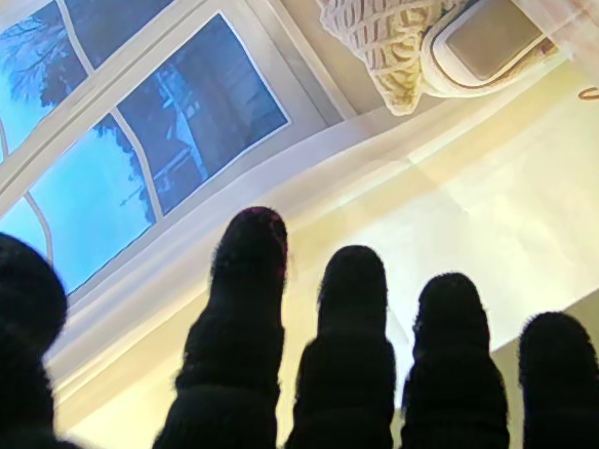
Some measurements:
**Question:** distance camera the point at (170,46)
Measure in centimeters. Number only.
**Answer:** 82.2

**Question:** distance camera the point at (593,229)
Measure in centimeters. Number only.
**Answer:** 56.0

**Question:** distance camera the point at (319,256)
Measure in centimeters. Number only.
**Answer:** 67.9

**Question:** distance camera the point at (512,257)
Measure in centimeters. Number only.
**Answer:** 59.4

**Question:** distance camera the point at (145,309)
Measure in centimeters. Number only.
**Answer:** 72.7

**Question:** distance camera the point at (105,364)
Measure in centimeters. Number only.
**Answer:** 73.2

